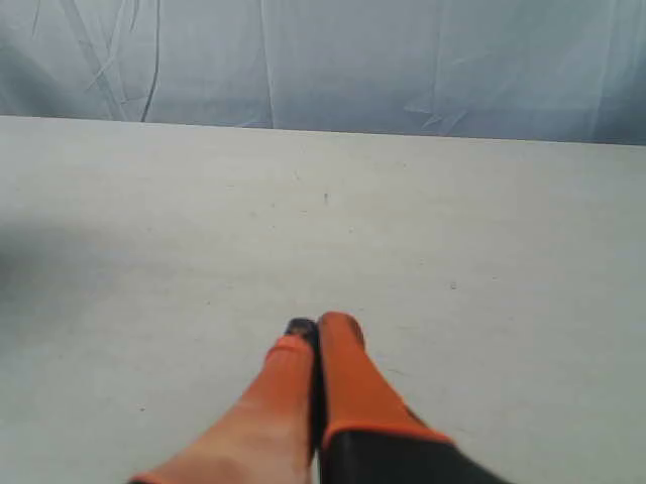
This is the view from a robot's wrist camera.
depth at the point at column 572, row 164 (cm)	59
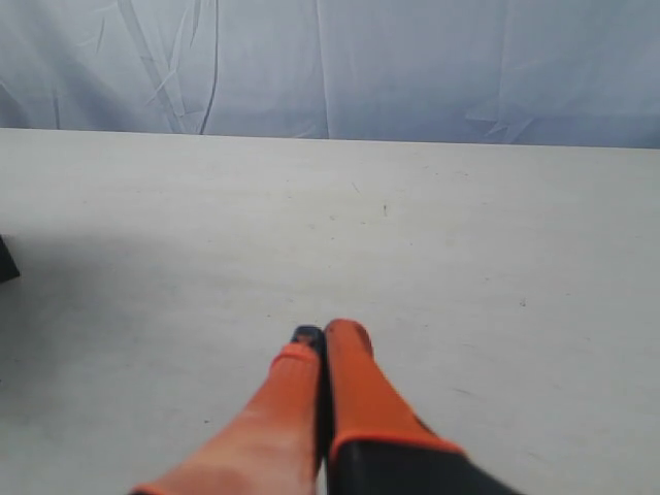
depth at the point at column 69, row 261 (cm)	49
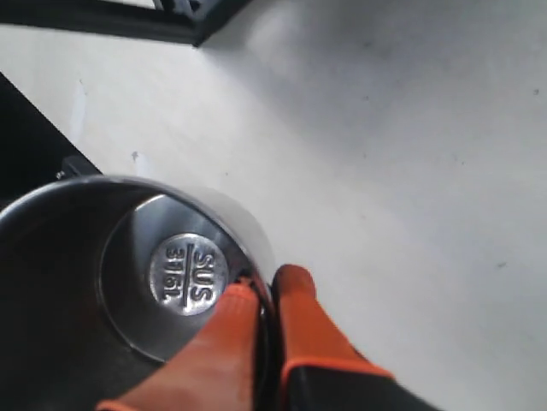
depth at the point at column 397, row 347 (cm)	27
